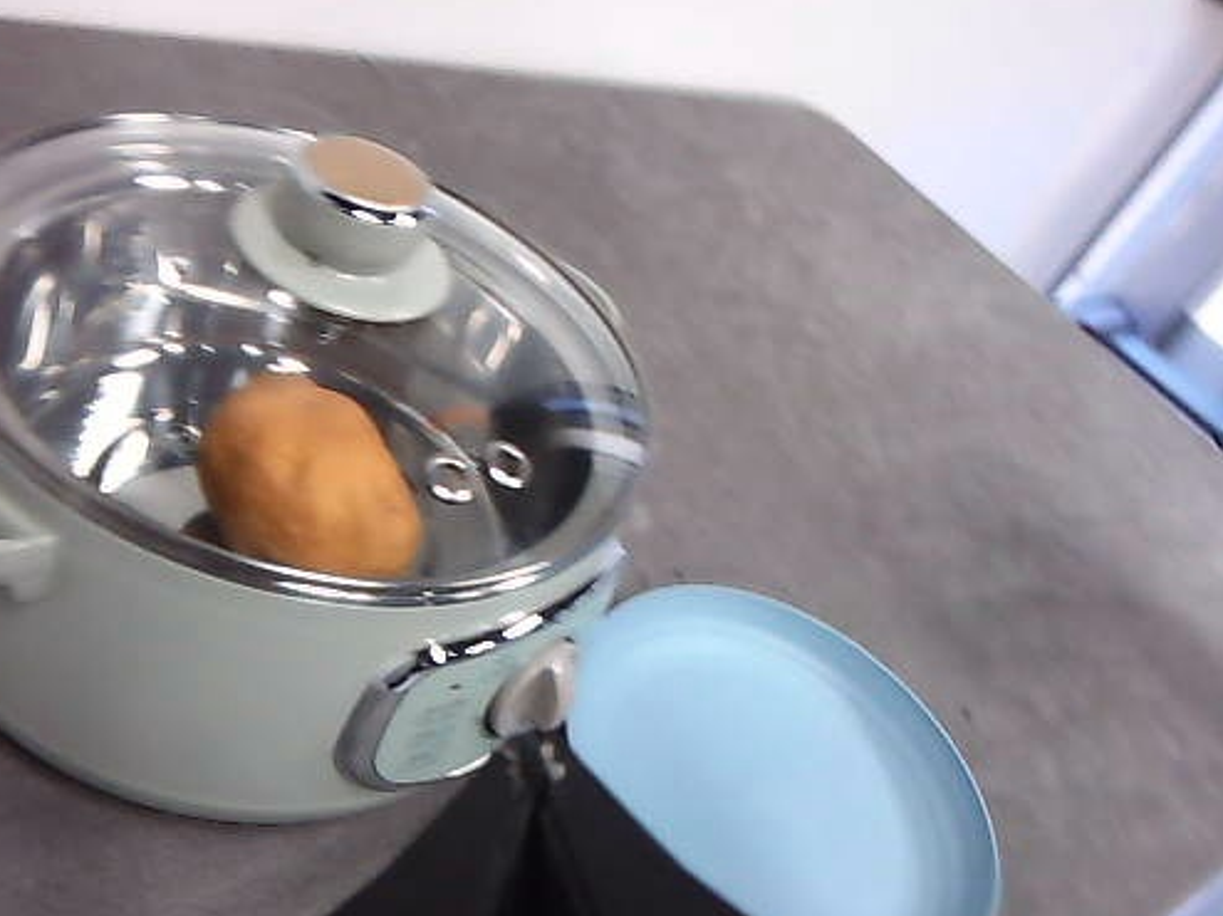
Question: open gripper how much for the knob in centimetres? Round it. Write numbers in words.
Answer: six centimetres

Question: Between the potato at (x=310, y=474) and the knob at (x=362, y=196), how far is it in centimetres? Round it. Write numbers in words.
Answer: nine centimetres

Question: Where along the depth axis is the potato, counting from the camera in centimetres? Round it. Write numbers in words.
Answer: thirty-seven centimetres

